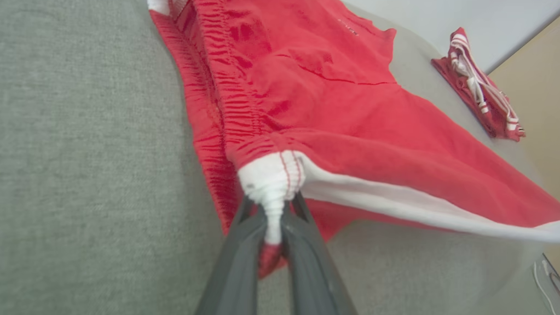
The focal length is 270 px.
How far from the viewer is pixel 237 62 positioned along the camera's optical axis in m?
0.173

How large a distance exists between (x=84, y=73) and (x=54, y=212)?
7.7 centimetres

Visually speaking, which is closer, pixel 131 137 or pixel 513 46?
pixel 131 137

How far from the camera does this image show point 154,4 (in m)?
0.180

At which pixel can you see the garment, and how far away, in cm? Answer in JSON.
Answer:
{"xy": [327, 103], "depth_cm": 21.9}

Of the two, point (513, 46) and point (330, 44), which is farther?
point (513, 46)

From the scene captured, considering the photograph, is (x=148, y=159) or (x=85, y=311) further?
(x=148, y=159)

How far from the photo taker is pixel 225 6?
0.191 meters

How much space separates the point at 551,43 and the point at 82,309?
65.22 inches

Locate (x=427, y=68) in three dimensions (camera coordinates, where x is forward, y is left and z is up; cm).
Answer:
(44.4, -23.8, 14.3)

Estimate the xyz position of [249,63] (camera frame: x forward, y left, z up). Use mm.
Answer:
(184, 21, 64)

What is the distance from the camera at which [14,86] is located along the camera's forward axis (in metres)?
0.112

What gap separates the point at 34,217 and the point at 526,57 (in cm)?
165.0

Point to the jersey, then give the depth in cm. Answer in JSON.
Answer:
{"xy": [481, 91], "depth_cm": 41.5}

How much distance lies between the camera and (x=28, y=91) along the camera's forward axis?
4.51 inches

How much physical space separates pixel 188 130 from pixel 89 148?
0.163ft

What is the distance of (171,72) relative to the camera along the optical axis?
0.166 m

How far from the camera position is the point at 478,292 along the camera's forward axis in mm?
215

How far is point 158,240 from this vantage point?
113 millimetres
